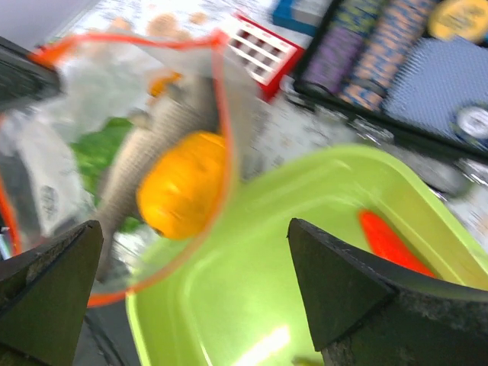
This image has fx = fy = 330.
1. With 30cm more along my pointing direction, would I still be short of the fish at column 182, row 113?
No.
2. find the forward offset of the tray at column 218, row 316 from the fingertips along the tool axis
(Unit: cm) Leave out the unit.
3.9
3. how much do we shift the wrist sideways to center the fingers on the tray at column 218, row 316
(Unit: cm)
2.5 right
4. which way to nudge the arm for the fish at column 182, row 113, left or right
left
